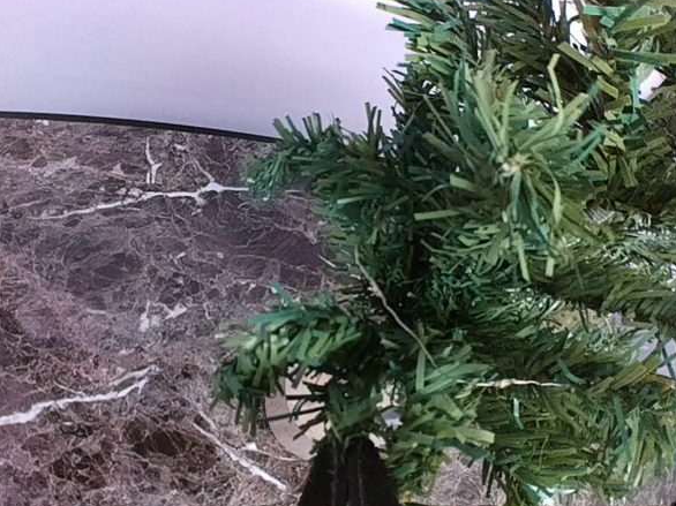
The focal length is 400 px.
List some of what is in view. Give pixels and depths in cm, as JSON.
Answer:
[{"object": "dark marble table", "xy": [96, 316], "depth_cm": 26.9}]

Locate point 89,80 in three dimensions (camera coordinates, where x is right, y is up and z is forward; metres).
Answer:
(-0.278, 0.192, 0.353)

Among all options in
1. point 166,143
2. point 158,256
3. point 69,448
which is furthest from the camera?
point 166,143

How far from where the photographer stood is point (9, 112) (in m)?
0.327

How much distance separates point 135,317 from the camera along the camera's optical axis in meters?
0.285

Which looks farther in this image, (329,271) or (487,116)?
(329,271)

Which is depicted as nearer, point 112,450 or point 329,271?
point 112,450

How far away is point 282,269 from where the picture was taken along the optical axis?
1.244 ft

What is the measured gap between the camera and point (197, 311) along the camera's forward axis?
314 mm

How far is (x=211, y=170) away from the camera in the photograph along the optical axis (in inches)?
16.12

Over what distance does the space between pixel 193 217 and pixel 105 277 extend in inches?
4.21

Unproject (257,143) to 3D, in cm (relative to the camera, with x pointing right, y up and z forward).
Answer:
(-9.9, 13.5, 46.9)

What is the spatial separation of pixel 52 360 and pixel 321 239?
0.288m

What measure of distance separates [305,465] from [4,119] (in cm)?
46.5

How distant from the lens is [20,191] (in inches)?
11.19

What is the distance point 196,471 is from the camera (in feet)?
0.790

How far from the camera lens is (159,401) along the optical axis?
0.258m

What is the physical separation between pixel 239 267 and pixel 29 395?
0.708 feet
